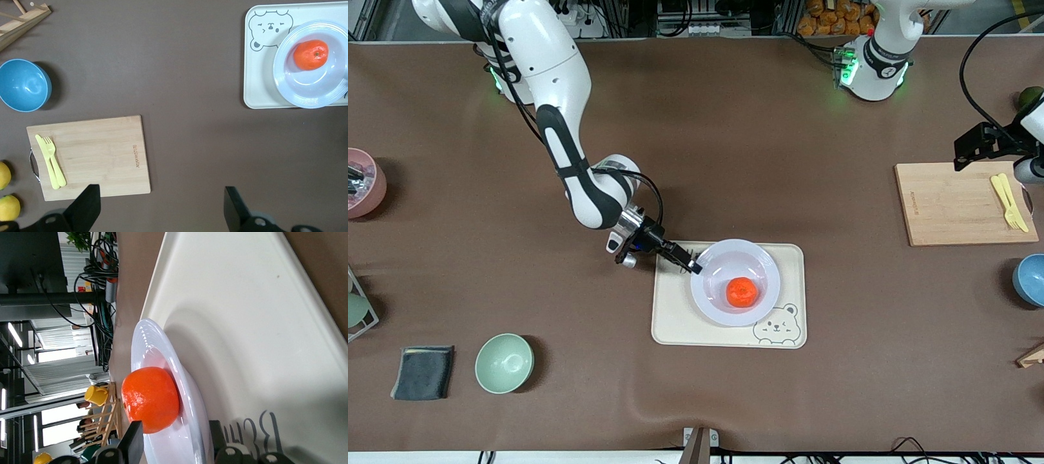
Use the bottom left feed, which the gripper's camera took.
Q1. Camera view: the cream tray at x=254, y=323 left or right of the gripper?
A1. right

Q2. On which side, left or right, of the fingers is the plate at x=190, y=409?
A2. right

